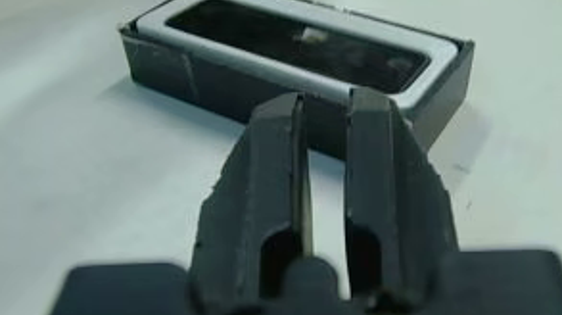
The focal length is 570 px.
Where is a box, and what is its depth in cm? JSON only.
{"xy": [442, 79], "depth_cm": 16.4}
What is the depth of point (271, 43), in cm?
17.9
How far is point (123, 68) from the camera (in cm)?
20.9
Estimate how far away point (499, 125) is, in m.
0.178
